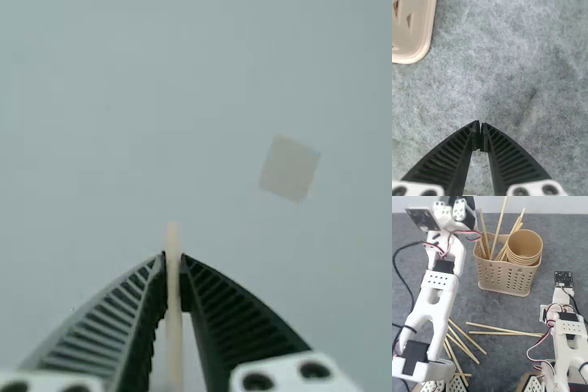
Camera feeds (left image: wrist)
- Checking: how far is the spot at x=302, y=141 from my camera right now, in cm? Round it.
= 33
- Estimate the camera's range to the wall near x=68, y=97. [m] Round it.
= 0.29
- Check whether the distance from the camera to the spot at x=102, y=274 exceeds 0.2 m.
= yep
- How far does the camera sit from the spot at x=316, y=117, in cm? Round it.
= 33
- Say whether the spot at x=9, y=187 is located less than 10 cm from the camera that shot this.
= nope
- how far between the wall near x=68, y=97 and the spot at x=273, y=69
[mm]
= 173
